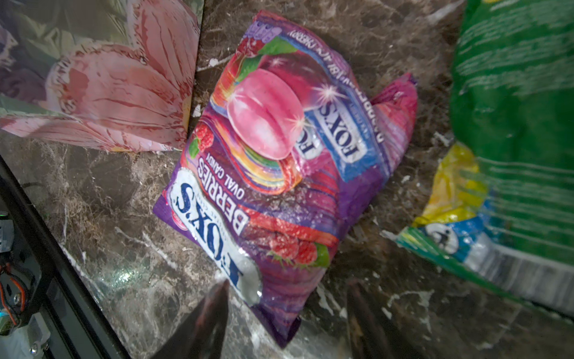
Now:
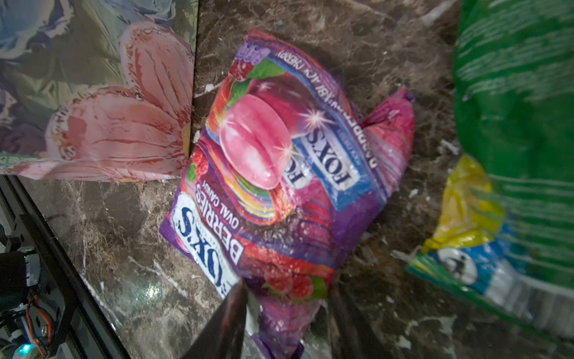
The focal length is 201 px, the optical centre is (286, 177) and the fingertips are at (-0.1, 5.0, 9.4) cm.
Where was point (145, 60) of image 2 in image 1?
[151, 24]
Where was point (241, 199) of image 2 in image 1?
[248, 170]
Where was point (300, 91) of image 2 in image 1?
[313, 67]
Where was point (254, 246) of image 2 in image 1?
[259, 216]
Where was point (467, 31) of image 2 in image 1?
[469, 31]
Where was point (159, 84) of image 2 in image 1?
[163, 51]
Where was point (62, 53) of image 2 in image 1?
[68, 1]
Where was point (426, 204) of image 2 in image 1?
[416, 190]
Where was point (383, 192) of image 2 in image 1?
[386, 167]
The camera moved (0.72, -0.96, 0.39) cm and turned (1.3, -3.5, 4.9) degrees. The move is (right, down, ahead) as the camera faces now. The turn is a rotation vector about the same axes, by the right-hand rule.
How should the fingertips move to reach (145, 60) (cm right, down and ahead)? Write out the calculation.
In image 1: (151, 24)
Lens distortion: small
Without the rotation = (151, 24) rotated by (-1.3, 3.5, -4.9) degrees = (159, 48)
Shift in x = 159 - 145 = 14 px
Pixels from centre = 159 - 286 = -127 px
Depth = (focal length * move right - pixels from centre * move ahead) / shift = (201 * 0.72 - (-127) * 0.39) / 14 = (144.72 - (-49.53)) / 14 = 194.25 / 14 = 13.9 cm
Right of the camera: about -9.8 cm
Down from the camera: about -7.6 cm
Offset = (right, down, depth) - fingertips = (-9.8, -7.6, 13.9) - (-0.1, 5.0, 9.4) = (-9.7, -12.6, 4.5) cm
If I closed now, would that point be between the fingertips? no
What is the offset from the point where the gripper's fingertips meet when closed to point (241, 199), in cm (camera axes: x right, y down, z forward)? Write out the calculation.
In image 1: (248, 170)
Lens distortion: small
Without the rotation = (248, 170) rotated by (-1.3, 3.5, -4.9) degrees = (260, 177)
Shift in y = 177 - 199 = -22 px
Pixels from centre = 177 - 177 = 0 px
Depth = (focal length * move down - pixels from centre * move ahead) / shift = (201 * (-0.96) - 0 * 0.39) / (-22) = (-192.96 - 0) / (-22) = -192.96 / (-22) = 8.8 cm
Right of the camera = (x - centre x) * depth / focal length = (241 - 286) * 8.8 / 201 = -2.0 cm
Down from the camera = (y - centre y) * depth / focal length = (199 - 177) * 8.8 / 201 = 1.0 cm
Offset = (right, down, depth) - fingertips = (-2.0, 1.0, 8.8) - (-0.1, 5.0, 9.4) = (-1.9, -4.0, -0.6) cm
If I closed now, would that point be between the fingertips? no
